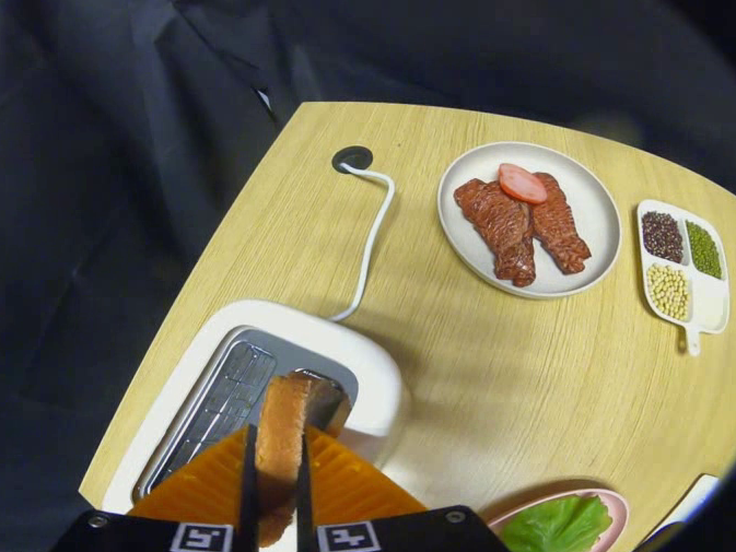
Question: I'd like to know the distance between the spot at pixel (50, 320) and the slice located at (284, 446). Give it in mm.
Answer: 716 millimeters.

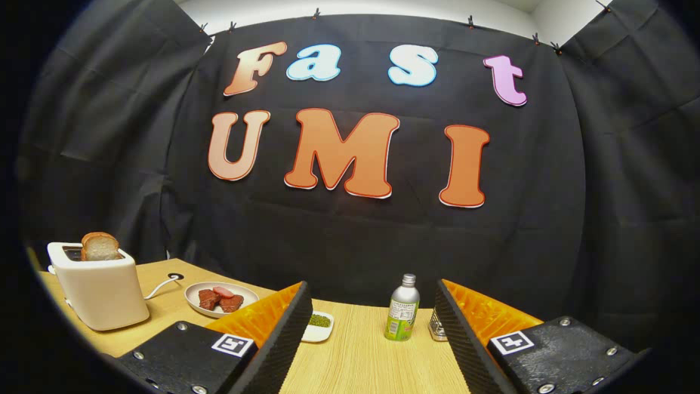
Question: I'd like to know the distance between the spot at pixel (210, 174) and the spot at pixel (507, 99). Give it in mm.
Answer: 1304 millimeters.

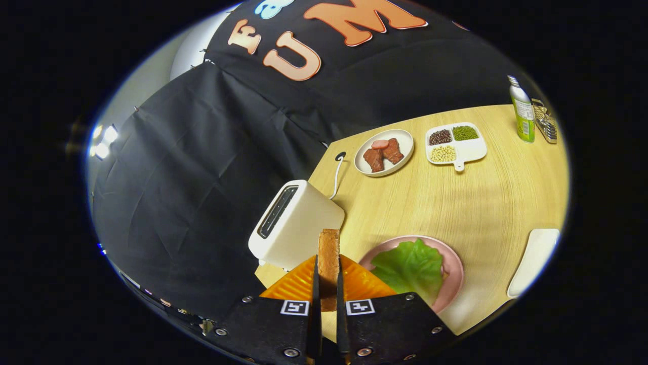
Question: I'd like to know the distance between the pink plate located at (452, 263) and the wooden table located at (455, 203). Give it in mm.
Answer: 140 millimeters.

